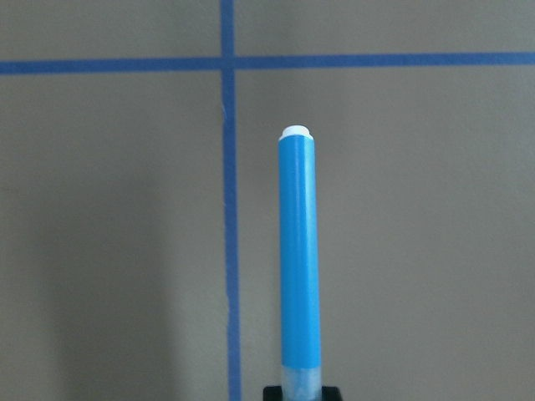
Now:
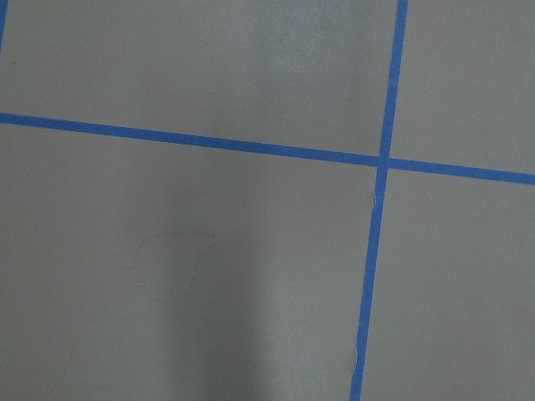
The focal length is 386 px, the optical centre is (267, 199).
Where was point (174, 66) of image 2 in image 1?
out of view
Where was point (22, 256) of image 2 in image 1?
out of view
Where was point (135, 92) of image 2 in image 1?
out of view
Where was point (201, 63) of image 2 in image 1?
out of view
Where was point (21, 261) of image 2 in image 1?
out of view
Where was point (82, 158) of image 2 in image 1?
out of view
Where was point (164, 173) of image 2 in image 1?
out of view
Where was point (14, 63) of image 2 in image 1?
out of view
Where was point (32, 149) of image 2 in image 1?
out of view
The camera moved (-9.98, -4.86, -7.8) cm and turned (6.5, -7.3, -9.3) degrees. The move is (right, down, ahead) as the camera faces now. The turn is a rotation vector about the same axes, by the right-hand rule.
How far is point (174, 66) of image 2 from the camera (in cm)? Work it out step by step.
Match in image 1: out of view, so can't triangulate
Estimated depth ≈ 38.5 cm
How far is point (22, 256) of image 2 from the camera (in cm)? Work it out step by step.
Match in image 1: out of view, so can't triangulate
Estimated depth ≈ 38.4 cm
